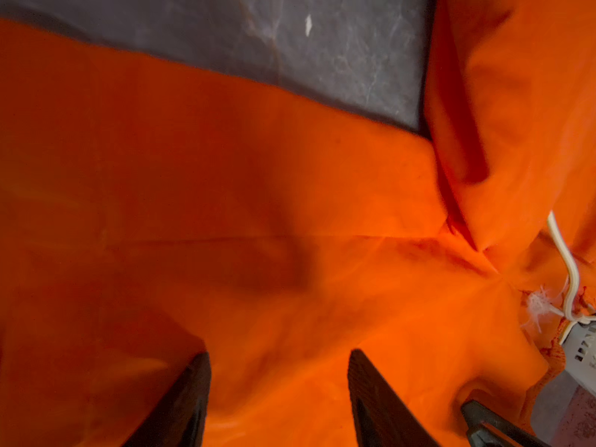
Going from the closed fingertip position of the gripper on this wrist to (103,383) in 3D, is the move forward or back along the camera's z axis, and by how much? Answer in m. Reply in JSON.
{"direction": "back", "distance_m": 0.018}

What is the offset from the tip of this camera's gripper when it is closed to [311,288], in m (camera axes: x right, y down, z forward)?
(0.014, -0.024, 0.016)

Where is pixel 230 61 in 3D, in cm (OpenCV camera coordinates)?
(-2.1, -4.7, 7.6)

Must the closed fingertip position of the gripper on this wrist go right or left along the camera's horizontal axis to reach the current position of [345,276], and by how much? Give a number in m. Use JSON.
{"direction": "right", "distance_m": 0.030}

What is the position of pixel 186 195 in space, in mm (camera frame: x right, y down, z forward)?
(-35, -8, 77)

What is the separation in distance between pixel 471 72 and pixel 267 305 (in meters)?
0.111

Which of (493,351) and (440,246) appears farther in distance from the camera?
(493,351)

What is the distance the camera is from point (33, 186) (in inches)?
2.26

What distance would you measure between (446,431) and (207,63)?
30.6cm

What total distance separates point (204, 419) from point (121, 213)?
73 mm

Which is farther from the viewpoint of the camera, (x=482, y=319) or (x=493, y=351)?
(x=493, y=351)

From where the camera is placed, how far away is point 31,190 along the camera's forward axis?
0.188 ft

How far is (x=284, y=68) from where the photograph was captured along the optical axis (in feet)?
0.282

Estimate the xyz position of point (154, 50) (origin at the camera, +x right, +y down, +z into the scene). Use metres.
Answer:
(-0.039, -0.044, 0.065)

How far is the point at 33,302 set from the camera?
0.208 feet

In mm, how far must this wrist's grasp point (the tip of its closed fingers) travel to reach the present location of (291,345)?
17

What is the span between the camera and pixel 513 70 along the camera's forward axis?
0.095 meters

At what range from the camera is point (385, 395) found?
73mm

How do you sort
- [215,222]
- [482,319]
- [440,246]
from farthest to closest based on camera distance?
[482,319], [440,246], [215,222]

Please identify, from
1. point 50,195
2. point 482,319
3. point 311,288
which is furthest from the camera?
point 482,319

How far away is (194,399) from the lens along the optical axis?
7.6 centimetres

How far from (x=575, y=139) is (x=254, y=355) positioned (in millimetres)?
159

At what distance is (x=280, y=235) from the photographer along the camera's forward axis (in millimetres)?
99

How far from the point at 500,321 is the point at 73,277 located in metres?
0.272

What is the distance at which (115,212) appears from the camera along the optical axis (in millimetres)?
68

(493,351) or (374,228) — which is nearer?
(374,228)

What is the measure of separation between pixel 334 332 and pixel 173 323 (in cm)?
7.1
